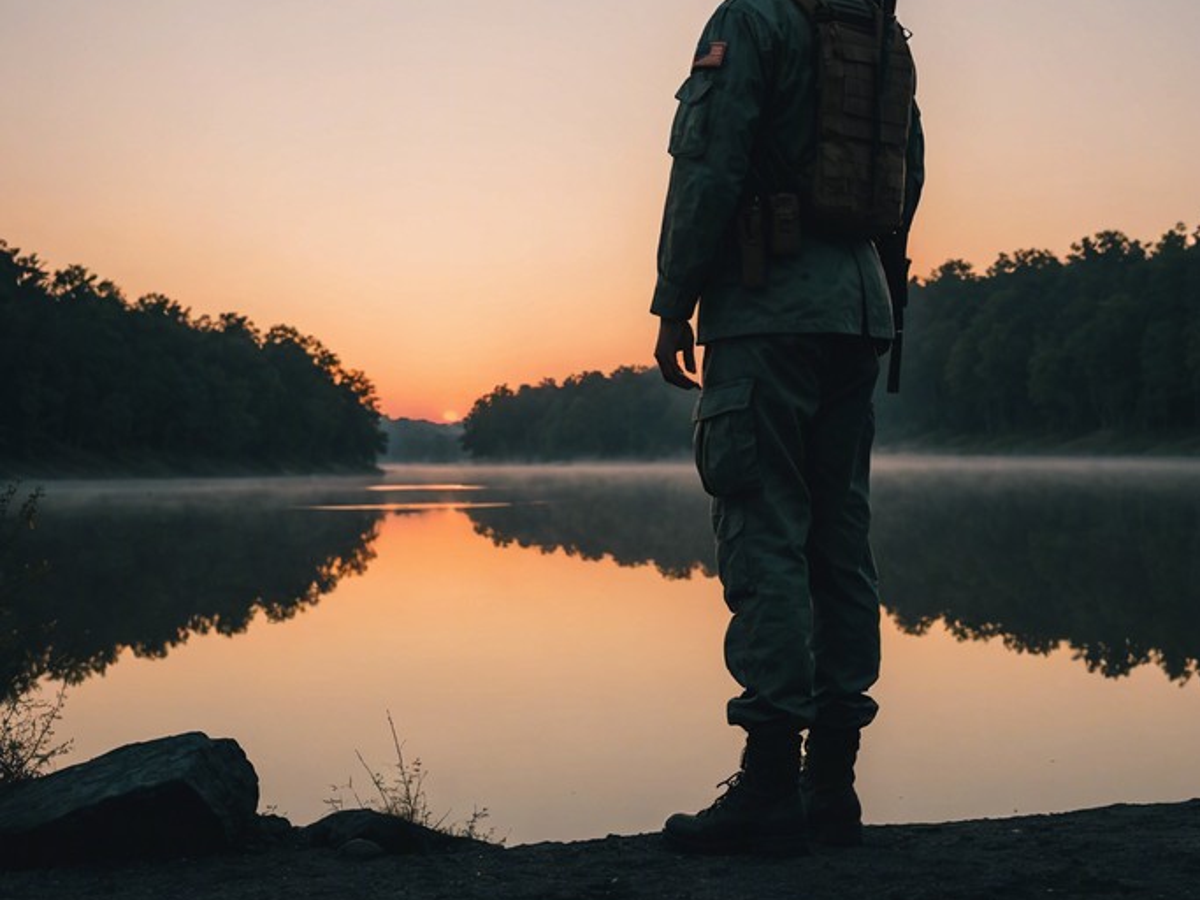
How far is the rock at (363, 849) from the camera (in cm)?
476.6
